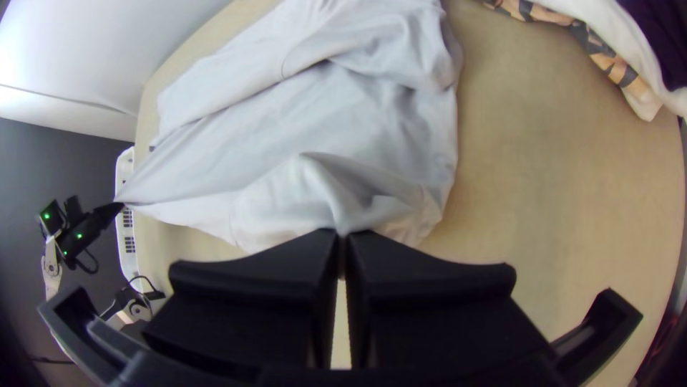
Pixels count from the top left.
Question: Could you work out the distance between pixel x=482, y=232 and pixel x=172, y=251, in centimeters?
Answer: around 54.9 cm

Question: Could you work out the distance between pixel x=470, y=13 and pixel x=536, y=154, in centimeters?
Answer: around 14.8 cm

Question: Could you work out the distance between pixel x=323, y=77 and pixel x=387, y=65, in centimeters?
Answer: around 7.3 cm

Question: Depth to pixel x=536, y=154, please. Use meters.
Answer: around 0.155 m

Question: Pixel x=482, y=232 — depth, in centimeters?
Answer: around 17.2 cm

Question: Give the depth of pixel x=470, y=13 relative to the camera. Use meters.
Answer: around 0.187 m

